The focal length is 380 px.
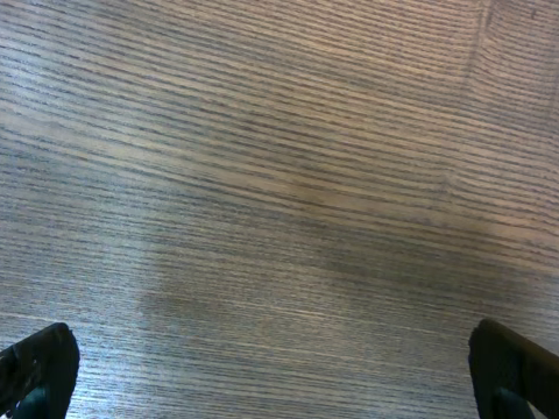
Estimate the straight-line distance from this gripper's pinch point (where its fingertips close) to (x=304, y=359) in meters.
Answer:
0.053

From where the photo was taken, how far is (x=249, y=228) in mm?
137

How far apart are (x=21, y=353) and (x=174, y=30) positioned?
0.109 metres

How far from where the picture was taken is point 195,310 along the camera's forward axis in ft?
0.448

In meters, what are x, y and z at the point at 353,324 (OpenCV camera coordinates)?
(0.028, 0.043, 0.143)

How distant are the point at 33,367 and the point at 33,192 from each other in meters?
0.073

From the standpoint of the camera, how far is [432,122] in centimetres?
14.3

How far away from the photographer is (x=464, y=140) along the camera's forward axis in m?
0.145

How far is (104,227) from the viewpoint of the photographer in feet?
0.432

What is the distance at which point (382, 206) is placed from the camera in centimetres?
14.2

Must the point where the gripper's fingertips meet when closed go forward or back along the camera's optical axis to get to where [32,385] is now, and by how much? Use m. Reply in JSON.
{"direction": "back", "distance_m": 0.019}

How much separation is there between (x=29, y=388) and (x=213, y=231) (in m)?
0.072

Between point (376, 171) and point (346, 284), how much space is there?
4.4 centimetres

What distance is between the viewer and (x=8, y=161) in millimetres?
127

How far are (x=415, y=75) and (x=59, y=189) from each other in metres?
0.134

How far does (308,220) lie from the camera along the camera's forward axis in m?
0.139

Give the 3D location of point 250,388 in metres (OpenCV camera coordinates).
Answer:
(-0.011, 0.067, 0.140)

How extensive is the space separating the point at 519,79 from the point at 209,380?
0.538 ft

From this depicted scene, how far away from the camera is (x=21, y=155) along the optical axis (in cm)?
12.7

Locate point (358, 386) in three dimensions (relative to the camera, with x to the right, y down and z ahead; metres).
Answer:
(0.030, 0.068, 0.145)

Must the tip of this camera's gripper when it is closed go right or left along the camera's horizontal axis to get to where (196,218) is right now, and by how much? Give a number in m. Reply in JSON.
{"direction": "left", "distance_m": 0.028}

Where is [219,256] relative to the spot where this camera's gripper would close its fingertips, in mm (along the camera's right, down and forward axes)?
(-19, -17, 41)
